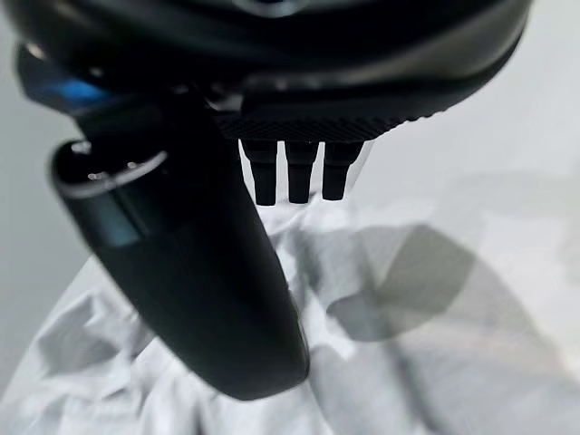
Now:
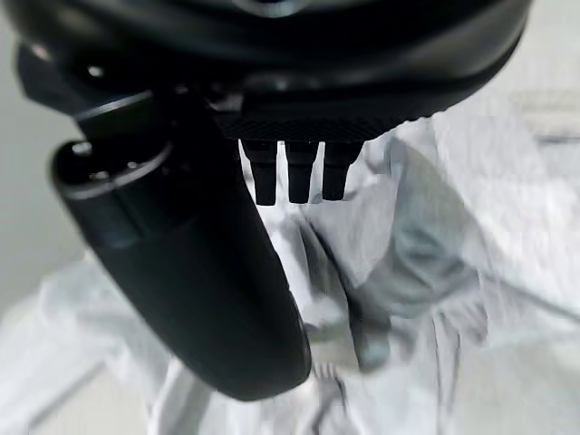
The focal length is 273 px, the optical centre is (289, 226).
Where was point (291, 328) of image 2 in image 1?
on the gripper
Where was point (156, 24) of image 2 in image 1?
on the gripper
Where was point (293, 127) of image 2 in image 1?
on the gripper
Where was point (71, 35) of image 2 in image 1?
on the gripper
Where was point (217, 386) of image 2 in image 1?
on the gripper
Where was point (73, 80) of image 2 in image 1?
on the gripper
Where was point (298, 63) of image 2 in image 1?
on the gripper
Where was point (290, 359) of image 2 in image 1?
on the gripper
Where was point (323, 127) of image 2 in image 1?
on the gripper
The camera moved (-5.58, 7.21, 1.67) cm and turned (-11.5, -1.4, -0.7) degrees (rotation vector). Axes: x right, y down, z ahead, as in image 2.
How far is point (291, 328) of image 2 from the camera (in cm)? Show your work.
Match in image 1: it moves with the camera, so can't triangulate
Depth by eye: about 6.0 cm
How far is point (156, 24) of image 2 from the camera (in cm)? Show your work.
Match in image 1: it moves with the camera, so can't triangulate
Depth by eye: about 4.1 cm
